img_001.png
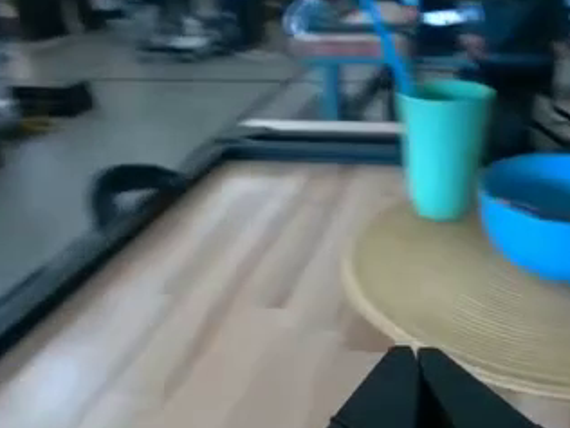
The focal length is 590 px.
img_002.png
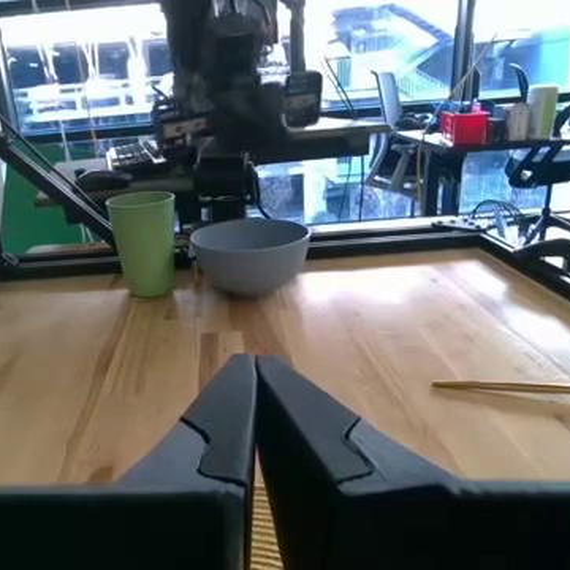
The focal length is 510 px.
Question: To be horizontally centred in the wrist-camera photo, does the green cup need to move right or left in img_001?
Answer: left

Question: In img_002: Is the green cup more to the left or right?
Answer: left

